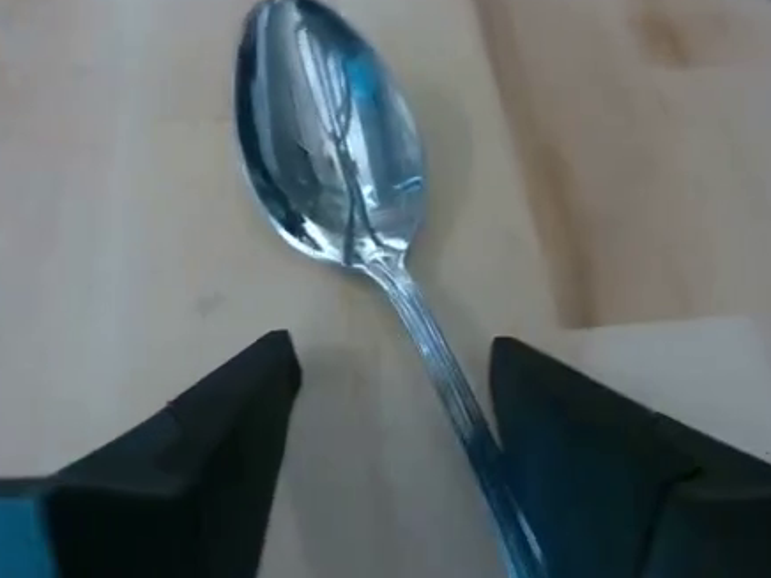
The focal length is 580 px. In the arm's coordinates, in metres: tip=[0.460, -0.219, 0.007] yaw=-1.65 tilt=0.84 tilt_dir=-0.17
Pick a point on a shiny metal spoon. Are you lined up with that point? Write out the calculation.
Shiny metal spoon: at (363, 184)
Going straight down, the gripper lands at: (398, 369)
Offset right in the image ≈ -0.009 m
Offset up in the image ≈ 0.025 m
Image right, in the arm's axes = (cos(yaw), sin(yaw)) = (cos(-1.65), sin(-1.65)) = (-0.079, -0.997)
Image up, in the arm's axes = (-sin(yaw), cos(yaw)) = (0.997, -0.079)
Move = offset right × image right + offset up × image up = -0.009 × (-0.079, -0.997) + 0.025 × (0.997, -0.079) = (0.026, 0.007) m
Goal = tip + move = (0.460, -0.219) + (0.026, 0.007) = (0.486, -0.212) m
Distance to move = √(0.026² + 0.007²) = 0.027 m
Lined up (within 0.02 m)? 0.027 ≥ 0.02, so no
